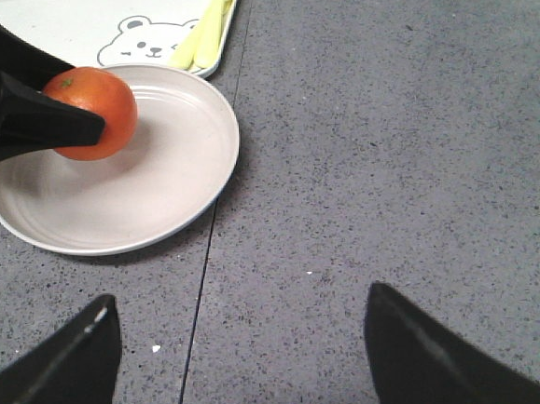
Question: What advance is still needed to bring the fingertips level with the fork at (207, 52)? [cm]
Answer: Still 37.4 centimetres.

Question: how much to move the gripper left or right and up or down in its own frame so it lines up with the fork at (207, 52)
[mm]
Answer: It's 36 millimetres to the left and 46 millimetres up in the gripper's frame.

